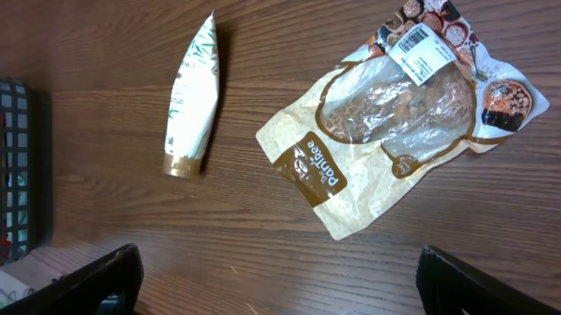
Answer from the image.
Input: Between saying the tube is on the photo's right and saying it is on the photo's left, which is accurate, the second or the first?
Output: the second
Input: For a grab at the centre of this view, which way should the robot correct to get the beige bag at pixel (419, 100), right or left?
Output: right
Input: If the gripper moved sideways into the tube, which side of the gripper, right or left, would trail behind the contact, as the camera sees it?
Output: right
